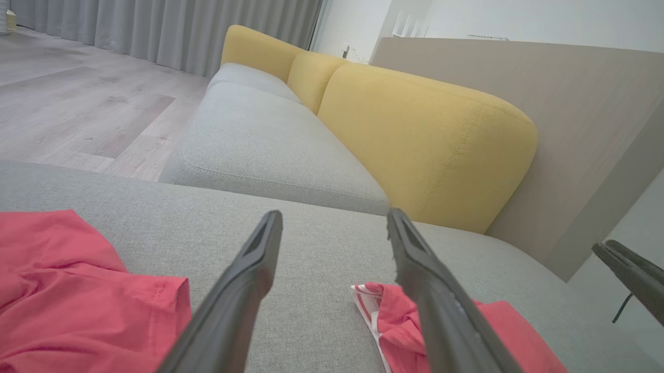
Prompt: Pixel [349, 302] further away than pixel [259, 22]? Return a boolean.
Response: false

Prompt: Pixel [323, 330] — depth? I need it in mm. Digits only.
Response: 234

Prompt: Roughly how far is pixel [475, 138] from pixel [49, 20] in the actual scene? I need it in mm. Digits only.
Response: 4108

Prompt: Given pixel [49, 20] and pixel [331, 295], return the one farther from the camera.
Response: pixel [49, 20]

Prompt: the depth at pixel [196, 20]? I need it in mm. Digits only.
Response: 2992

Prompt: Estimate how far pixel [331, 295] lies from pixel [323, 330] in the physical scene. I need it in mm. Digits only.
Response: 42

